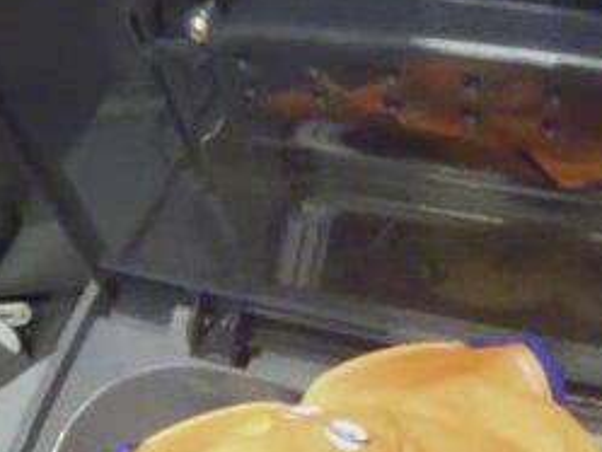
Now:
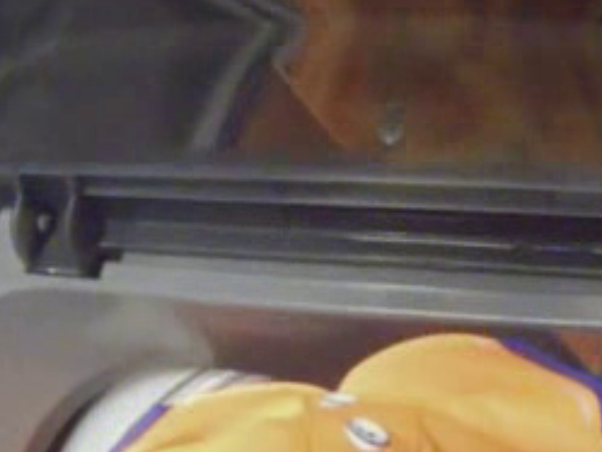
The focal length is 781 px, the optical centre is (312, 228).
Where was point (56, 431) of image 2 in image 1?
out of view
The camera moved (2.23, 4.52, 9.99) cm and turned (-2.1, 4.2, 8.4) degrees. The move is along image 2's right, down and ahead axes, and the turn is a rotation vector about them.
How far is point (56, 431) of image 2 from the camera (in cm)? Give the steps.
Match in image 1: out of view, so can't triangulate
Depth ≈ 26.8 cm
